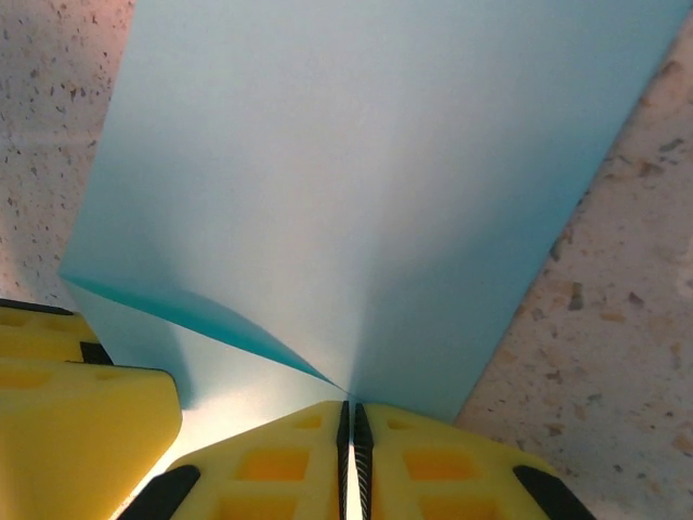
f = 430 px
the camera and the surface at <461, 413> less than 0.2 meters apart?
yes

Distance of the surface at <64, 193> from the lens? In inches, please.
about 4.8 inches

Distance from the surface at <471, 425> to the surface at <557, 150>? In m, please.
about 0.052 meters

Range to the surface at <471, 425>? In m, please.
about 0.082 meters

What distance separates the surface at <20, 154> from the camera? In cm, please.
about 12.7 centimeters

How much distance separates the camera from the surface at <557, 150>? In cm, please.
about 6.4 centimeters

